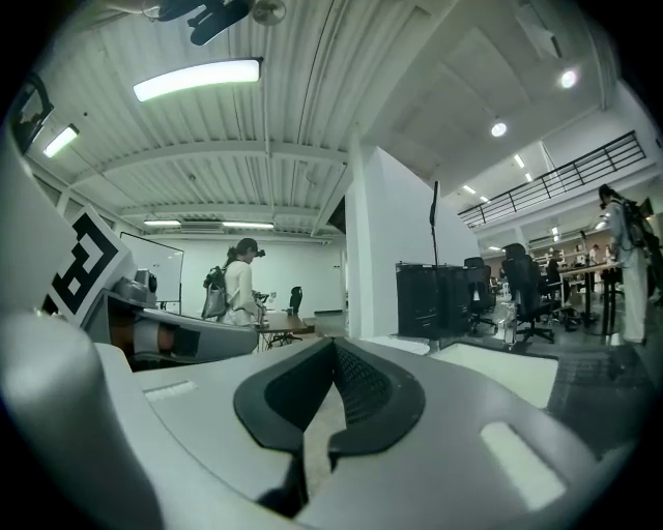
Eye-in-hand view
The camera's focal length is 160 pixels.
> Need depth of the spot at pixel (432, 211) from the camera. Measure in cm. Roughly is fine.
About 128 centimeters.
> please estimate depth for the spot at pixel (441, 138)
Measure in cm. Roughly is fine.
About 382 centimeters.
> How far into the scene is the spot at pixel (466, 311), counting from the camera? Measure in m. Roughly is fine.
About 1.73 meters.
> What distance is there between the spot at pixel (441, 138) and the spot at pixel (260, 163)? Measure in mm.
About 5744 millimeters.
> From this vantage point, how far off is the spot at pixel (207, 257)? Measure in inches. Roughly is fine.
About 147 inches.
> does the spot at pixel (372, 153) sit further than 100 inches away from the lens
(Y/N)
N.
